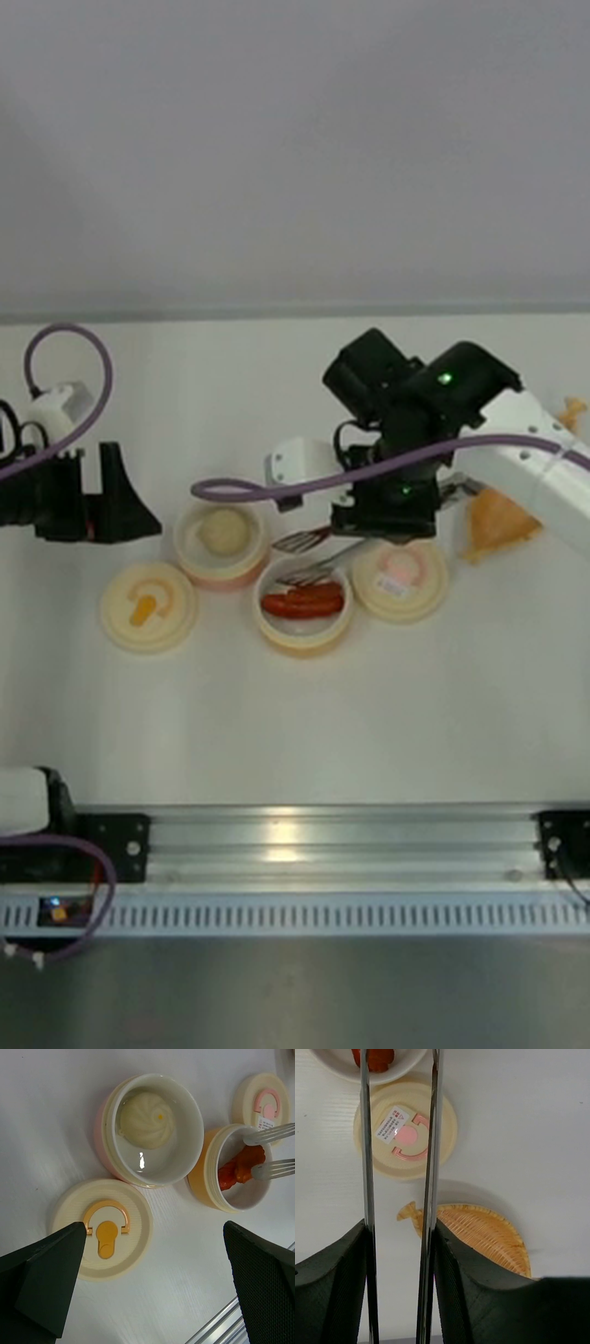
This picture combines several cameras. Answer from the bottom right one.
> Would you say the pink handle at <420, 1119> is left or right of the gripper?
right
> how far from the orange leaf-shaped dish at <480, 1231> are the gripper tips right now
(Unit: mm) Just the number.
281
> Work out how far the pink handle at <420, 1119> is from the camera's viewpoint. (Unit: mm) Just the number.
280
